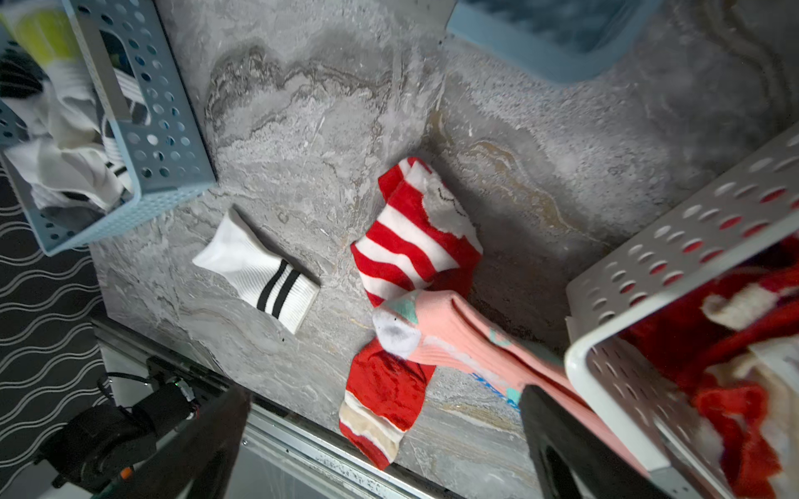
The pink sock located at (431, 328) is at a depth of 17.0 centimetres.
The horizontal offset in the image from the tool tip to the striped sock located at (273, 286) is 12.6 centimetres to the left.
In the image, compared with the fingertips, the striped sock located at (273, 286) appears higher.
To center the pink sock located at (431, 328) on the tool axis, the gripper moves 2.5 centimetres to the right and 3.0 centimetres down.
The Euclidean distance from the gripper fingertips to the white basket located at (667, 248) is 15.0 centimetres.
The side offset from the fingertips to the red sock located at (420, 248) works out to 2.1 centimetres to the right.
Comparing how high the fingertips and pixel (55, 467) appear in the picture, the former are higher.
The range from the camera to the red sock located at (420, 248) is 19.8 centimetres.
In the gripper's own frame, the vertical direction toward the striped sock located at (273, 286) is down.
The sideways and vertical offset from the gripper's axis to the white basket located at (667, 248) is 13.6 centimetres to the right and 2.5 centimetres up.
